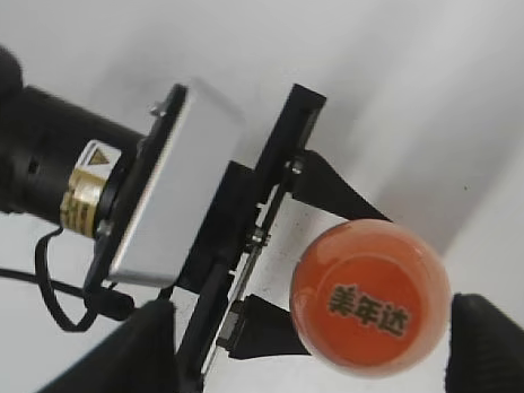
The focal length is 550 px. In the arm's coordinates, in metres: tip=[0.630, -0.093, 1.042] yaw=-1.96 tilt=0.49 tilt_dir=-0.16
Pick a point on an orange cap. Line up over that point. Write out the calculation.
Orange cap: at (370, 296)
Going straight down, the gripper lands at: (327, 321)
Error right in the picture: about 0.012 m
Error up in the picture: about 0.007 m
Picture right, in the arm's axes = (cos(yaw), sin(yaw)) = (cos(-1.96), sin(-1.96)) = (-0.379, -0.925)
Picture up, in the arm's axes = (-sin(yaw), cos(yaw)) = (0.925, -0.379)
Move = error right * picture right + error up * picture up = 0.012 * (-0.379, -0.925) + 0.007 * (0.925, -0.379) = (0.002, -0.014) m
New position = tip + move = (0.630, -0.093) + (0.002, -0.014) = (0.632, -0.107) m
Distance to move = sqrt(0.002^2 + (-0.014)^2) = 0.014 m
Already lined up (within 0.02 m)? 0.014 < 0.02, so yes
